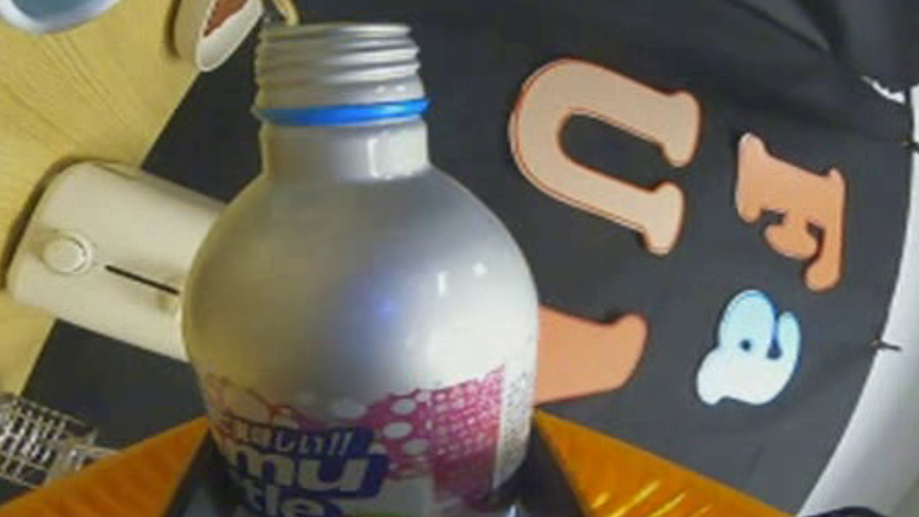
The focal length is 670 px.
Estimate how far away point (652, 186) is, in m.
0.898
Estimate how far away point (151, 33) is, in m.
0.473
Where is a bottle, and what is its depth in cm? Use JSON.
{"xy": [363, 305], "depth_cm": 10.0}
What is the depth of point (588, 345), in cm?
85.3
